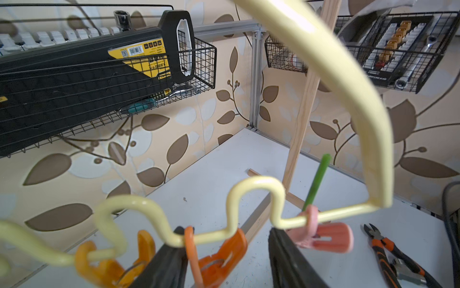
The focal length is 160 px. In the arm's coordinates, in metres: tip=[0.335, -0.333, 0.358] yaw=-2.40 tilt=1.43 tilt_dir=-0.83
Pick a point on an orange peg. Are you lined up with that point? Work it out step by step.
Orange peg: pixel (221, 252)
Going straight down, the gripper lands at: (229, 234)
Offset right in the picture ≈ -0.005 m
Offset up in the picture ≈ -0.004 m
Picture right, in the arm's axes = (cos(yaw), sin(yaw)) = (cos(-2.40), sin(-2.40)) = (-0.737, -0.675)
Picture up, in the arm's axes = (-sin(yaw), cos(yaw)) = (0.675, -0.737)
Move = offset right × picture right + offset up × picture up = -0.005 × (-0.737, -0.675) + (-0.004) × (0.675, -0.737) = (0.001, 0.006) m
Goal = tip + move = (0.335, -0.333) + (0.001, 0.006) = (0.336, -0.327) m
Length of the move = √(0.001² + 0.006²) = 0.006 m
Lined up (within 0.02 m)? 0.006 < 0.02, so yes
